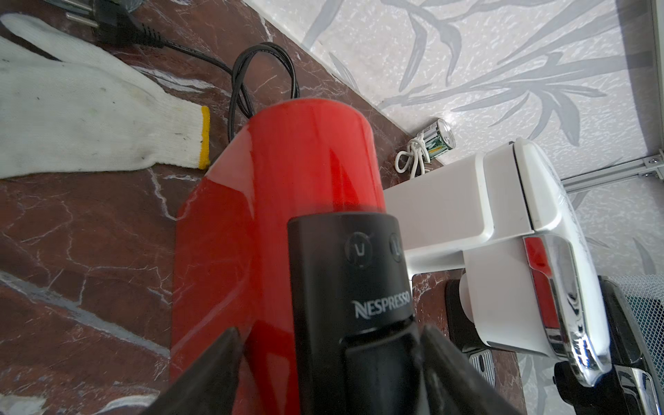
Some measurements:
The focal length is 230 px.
<question>For the longest reach from an image edge to the white glove seen at 89,118, should the arm enter from the right or left edge?
(a) right
(b) left</question>
<answer>a</answer>
<question>If the camera turned toward the white glove seen at 89,118 and badly overshot, from which edge of the view would the white glove seen at 89,118 leave, right or left?
(a) right
(b) left</question>
<answer>a</answer>
